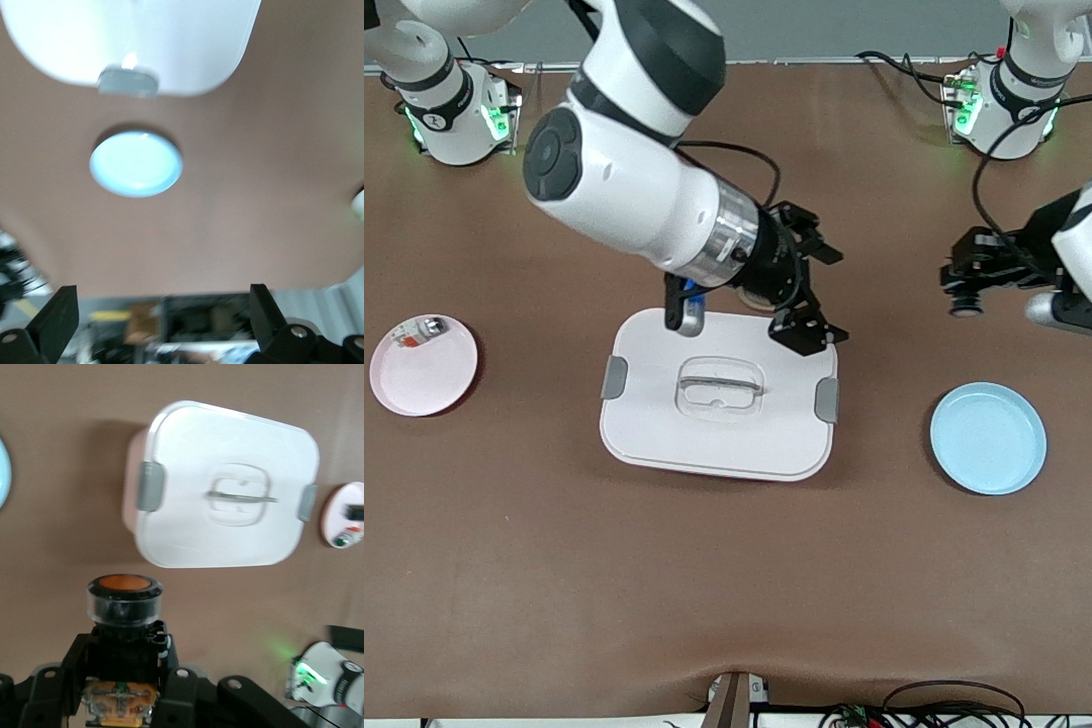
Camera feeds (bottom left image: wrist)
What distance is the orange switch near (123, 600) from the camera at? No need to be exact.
13 cm
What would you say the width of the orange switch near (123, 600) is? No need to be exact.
3 cm
